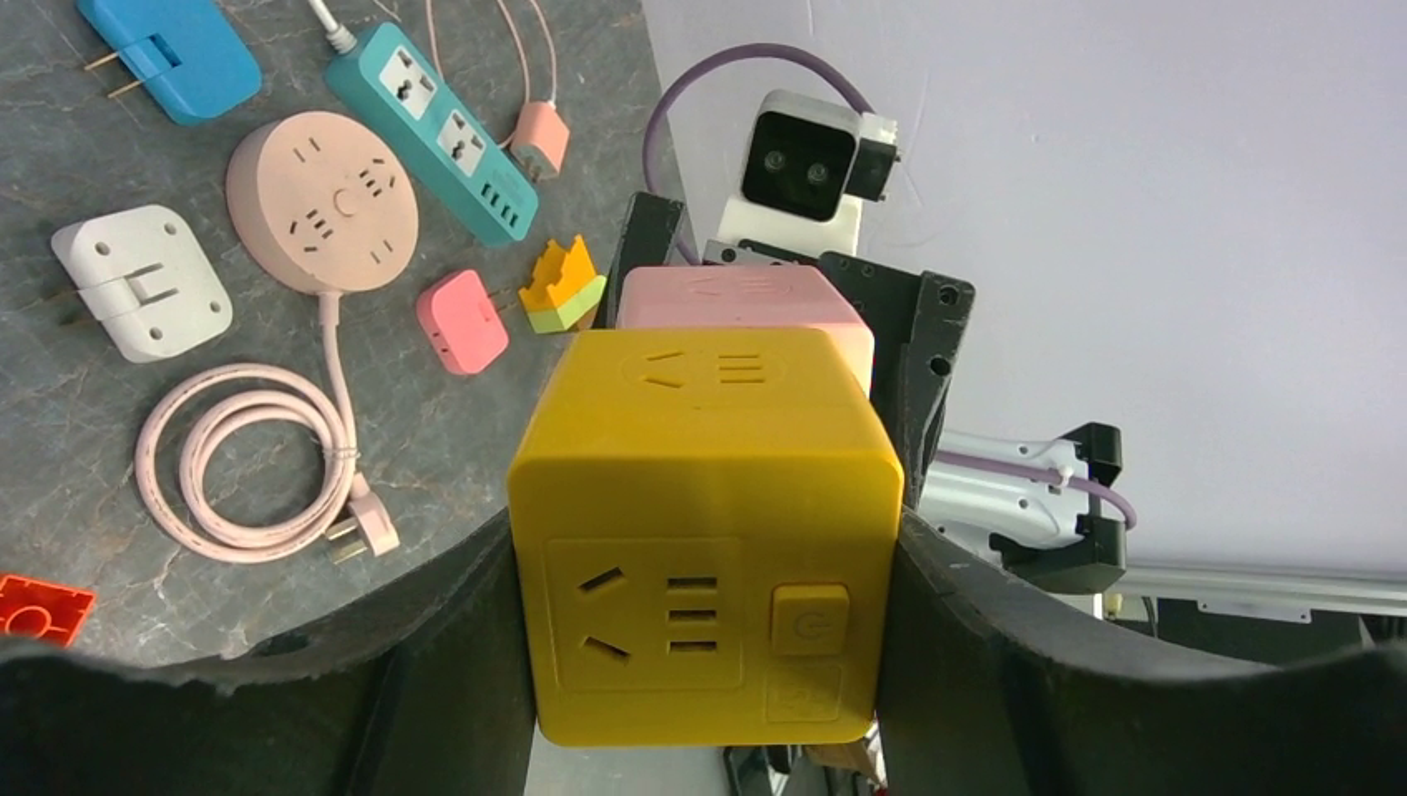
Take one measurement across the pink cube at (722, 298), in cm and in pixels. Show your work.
Physical size ≈ 6.5 cm
Endpoints: (629, 274), (873, 339)
Apparent size = sqrt((873 - 629)^2 + (339 - 274)^2) = 253 px
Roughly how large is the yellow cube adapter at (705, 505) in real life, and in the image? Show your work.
Physical size ≈ 7.1 cm
Endpoints: (705, 329), (705, 743)
Apparent size = 743 - 329 = 414 px
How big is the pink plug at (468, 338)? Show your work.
Physical size ≈ 6.8 cm
Endpoints: (440, 282), (484, 369)
Apparent size = sqrt((484 - 440)^2 + (369 - 282)^2) = 97 px
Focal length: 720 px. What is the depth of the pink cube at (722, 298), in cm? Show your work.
Depth = focal length * physical size / apparent size = 720 * 6.5 / 253 = 18.5 cm
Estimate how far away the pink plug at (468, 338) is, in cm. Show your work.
Depth = focal length * physical size / apparent size = 720 * 6.8 / 97 = 50.5 cm
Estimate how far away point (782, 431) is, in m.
0.10
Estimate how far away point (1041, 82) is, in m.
0.67
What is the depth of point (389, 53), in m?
0.43
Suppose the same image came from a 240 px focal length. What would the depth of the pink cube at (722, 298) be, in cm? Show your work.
Depth = focal length * physical size / apparent size = 240 * 6.5 / 253 = 6.2 cm
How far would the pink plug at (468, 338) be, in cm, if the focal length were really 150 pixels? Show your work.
Depth = focal length * physical size / apparent size = 150 * 6.8 / 97 = 10.5 cm
